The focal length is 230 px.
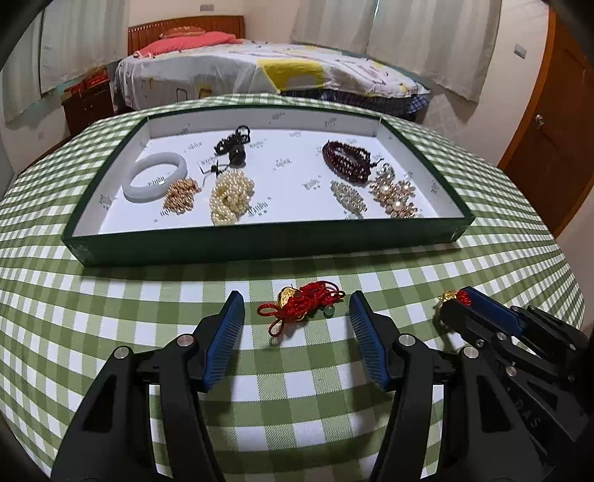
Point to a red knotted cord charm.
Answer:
(300, 303)

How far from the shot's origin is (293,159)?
22.8cm

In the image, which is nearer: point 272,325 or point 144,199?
point 272,325

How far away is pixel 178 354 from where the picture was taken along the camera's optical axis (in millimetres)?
61

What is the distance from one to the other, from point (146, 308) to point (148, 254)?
0.110ft

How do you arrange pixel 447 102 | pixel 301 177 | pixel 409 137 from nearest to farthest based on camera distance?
pixel 301 177 → pixel 409 137 → pixel 447 102

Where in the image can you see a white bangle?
[156,182]

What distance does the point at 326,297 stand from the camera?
128 mm

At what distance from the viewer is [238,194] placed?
16.7 centimetres

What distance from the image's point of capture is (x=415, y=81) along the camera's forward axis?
44.80 inches

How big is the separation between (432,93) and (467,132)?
365mm

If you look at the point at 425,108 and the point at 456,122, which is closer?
the point at 456,122

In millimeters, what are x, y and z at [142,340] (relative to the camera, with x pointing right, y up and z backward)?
(-89, -58, -99)

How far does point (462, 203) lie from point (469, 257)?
0.053 m

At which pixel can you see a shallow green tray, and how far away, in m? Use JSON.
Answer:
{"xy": [259, 243], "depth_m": 0.132}

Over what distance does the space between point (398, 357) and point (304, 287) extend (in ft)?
0.226

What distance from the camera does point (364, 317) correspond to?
9.2 cm

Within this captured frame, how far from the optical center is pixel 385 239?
154 millimetres

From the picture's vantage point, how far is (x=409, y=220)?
5.49 inches

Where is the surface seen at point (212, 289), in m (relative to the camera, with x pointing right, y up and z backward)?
(-0.051, -0.030, -0.128)
